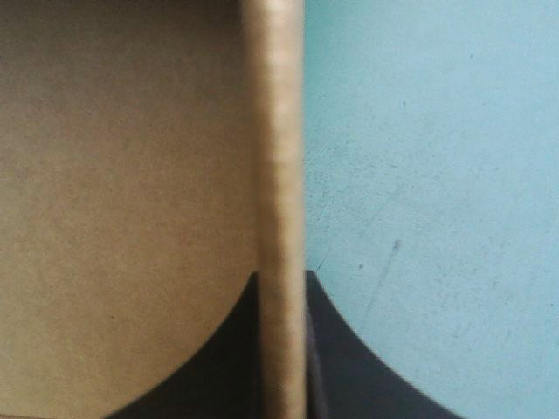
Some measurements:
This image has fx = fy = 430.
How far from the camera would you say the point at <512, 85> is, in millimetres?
434 mm.
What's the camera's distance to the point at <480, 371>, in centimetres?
35.2 cm.
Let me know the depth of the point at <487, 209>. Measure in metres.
0.395 m.
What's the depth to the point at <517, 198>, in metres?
0.396 m.
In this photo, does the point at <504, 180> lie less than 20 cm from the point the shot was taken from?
No.
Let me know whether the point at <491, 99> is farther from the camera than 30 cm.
Yes.
